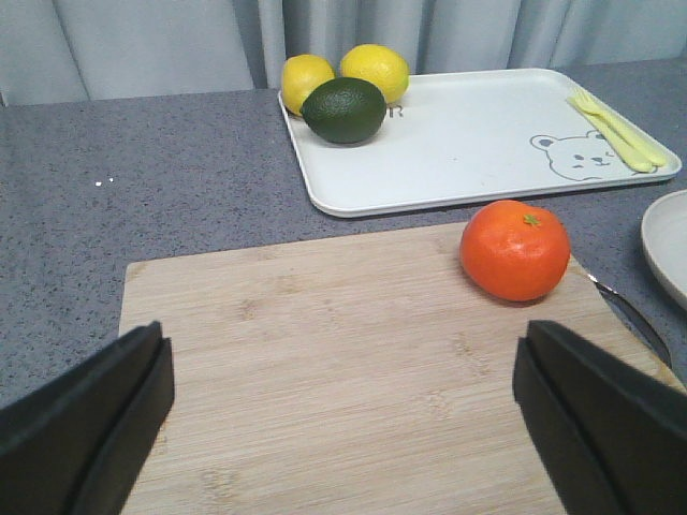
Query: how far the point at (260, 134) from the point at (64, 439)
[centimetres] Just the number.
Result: 51.5
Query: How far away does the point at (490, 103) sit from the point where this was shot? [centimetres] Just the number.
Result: 63.7
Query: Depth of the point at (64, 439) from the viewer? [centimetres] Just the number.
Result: 7.0
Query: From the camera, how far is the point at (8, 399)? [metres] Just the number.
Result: 0.310
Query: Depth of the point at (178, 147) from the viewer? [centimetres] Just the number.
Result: 53.6
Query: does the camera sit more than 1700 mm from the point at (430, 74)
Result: no
